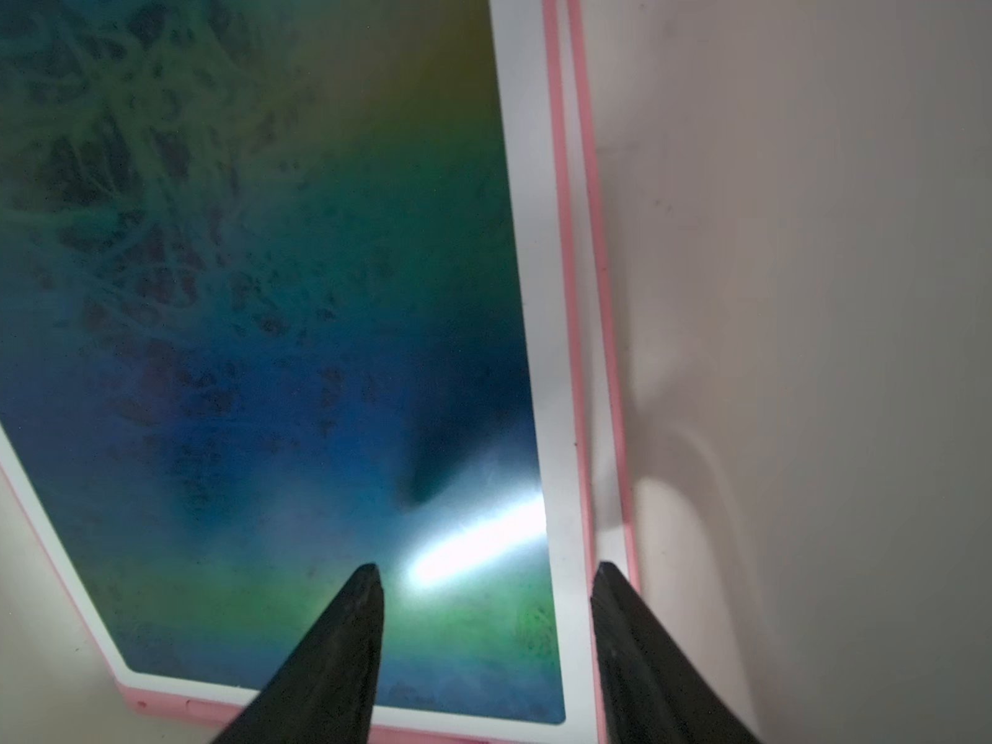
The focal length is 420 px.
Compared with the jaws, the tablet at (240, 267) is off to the left.
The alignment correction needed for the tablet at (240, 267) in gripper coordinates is 58 mm left and 63 mm up.
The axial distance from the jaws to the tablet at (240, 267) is 31 mm.
